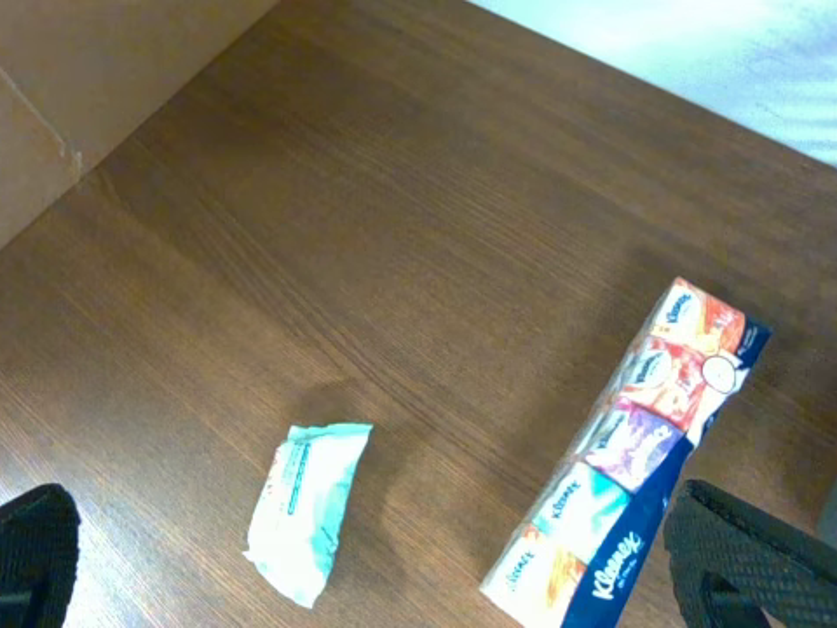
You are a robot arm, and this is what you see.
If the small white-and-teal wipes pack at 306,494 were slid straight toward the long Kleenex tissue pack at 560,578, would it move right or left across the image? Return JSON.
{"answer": "right"}
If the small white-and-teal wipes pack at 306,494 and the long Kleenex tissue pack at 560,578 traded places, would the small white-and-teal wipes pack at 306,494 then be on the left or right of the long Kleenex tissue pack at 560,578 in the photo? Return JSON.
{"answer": "right"}
